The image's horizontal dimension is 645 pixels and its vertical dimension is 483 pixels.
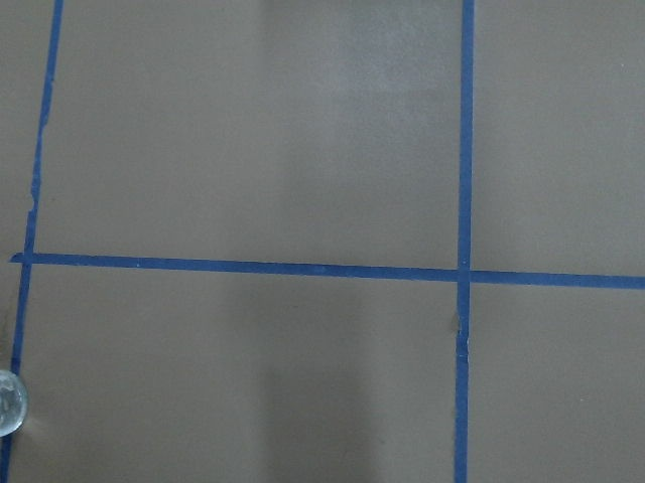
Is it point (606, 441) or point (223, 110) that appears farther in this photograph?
point (223, 110)

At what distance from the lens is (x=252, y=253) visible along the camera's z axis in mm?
414

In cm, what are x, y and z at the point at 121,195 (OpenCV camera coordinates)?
(-18.9, -4.2, 43.6)

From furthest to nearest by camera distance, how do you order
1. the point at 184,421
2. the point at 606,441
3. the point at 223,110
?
1. the point at 223,110
2. the point at 184,421
3. the point at 606,441

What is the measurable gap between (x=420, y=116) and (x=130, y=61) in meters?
0.282

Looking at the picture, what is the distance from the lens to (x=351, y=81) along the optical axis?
16.50 inches

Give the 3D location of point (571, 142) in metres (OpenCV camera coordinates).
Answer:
(0.207, -0.082, 0.389)

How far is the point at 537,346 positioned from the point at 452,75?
240 mm

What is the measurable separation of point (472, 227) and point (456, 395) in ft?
0.456

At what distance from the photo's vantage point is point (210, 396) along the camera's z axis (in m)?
0.405

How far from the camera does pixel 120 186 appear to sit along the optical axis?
1.435 ft

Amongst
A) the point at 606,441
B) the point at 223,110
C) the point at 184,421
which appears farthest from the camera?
the point at 223,110

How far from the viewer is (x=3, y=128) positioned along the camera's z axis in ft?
1.511

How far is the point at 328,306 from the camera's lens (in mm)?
400

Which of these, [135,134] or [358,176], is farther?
[135,134]

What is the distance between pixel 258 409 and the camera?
0.399 metres

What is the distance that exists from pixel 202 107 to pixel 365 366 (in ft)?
0.912

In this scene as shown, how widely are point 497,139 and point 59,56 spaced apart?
16.75 inches

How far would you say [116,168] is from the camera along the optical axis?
440 mm

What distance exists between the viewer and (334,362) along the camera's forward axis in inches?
15.54

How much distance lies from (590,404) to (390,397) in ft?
0.511

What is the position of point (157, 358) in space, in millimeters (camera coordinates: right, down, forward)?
(-148, 106, 415)

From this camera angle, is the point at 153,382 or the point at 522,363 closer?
the point at 522,363
